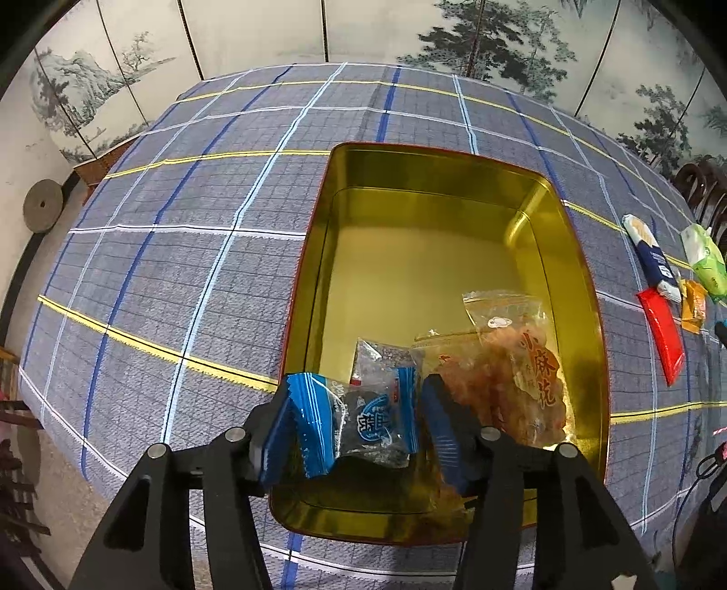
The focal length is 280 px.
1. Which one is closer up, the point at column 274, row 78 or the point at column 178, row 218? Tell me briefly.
The point at column 178, row 218, it seems.
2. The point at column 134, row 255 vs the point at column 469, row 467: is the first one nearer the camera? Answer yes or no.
no
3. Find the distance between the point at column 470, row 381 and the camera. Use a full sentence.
The camera is 12.3 centimeters from the point at column 470, row 381.
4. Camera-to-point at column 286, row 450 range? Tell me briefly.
8.5 centimeters, roughly.
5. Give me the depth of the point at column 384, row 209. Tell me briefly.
It's about 21.4 centimeters away.
